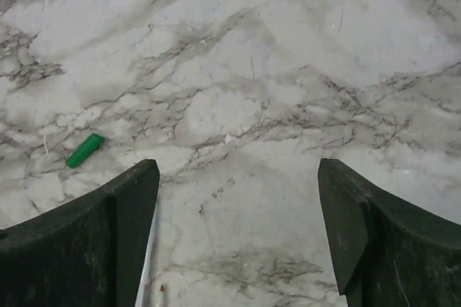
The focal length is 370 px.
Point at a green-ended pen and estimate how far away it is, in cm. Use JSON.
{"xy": [91, 144], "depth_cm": 34.0}
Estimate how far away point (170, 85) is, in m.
0.34
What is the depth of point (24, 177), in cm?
36.6
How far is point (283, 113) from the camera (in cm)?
30.7
